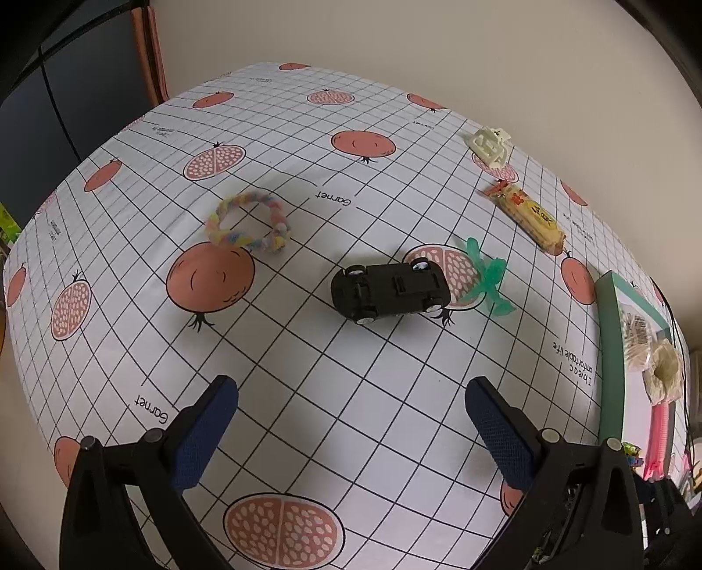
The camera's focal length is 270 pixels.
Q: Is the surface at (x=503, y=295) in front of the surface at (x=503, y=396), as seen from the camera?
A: no
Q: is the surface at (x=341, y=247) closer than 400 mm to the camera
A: yes
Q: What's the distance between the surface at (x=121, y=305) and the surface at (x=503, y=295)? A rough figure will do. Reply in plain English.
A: The direct distance between the surface at (x=121, y=305) and the surface at (x=503, y=295) works out to 314 mm.
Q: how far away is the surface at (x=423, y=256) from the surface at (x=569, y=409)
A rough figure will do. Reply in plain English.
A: The distance from the surface at (x=569, y=409) to the surface at (x=423, y=256) is 189 mm.
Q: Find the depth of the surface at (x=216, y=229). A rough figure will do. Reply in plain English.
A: The depth of the surface at (x=216, y=229) is 188 mm.
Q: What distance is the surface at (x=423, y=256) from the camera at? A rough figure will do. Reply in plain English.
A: The camera sees the surface at (x=423, y=256) at a depth of 206 mm.
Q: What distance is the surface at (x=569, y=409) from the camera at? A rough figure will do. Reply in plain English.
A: The distance from the camera to the surface at (x=569, y=409) is 161 mm.
